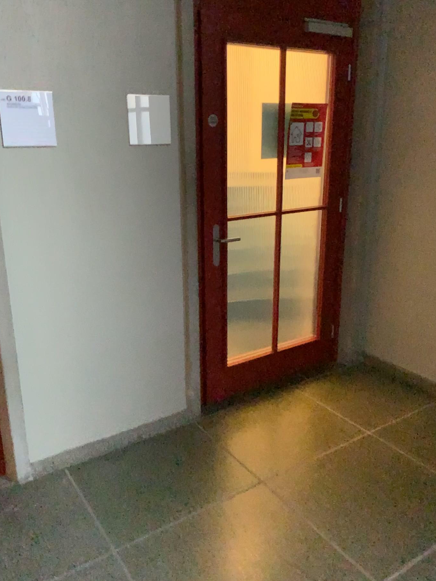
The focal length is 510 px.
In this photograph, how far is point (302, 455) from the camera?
2.56m

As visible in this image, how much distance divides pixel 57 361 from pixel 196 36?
5.45 ft

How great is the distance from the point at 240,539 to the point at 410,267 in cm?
193

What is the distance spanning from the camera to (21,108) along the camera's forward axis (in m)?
2.01

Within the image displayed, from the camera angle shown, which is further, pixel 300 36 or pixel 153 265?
pixel 300 36

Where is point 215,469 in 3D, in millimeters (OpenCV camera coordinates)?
(-10, 860, 2469)

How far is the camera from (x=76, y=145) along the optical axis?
2173 millimetres

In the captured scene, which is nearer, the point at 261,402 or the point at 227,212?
the point at 227,212

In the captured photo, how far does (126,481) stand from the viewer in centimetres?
239

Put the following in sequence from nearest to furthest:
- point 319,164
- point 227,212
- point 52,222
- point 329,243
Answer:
point 52,222 → point 227,212 → point 319,164 → point 329,243

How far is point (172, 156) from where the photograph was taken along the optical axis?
96.4 inches

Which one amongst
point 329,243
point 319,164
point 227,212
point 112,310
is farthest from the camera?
point 329,243

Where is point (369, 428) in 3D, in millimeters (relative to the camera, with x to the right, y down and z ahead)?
(821, 746, 2775)

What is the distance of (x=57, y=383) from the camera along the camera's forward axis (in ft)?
7.83

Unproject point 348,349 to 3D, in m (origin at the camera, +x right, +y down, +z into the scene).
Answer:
(0.91, 0.41, 3.57)

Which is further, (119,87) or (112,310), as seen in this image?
(112,310)

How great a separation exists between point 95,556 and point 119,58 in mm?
2028

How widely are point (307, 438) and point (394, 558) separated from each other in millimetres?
813

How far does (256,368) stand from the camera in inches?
124

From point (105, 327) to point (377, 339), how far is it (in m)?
1.94

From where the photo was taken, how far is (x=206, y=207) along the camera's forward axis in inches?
104

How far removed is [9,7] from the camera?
6.28 feet

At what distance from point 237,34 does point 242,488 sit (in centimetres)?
220
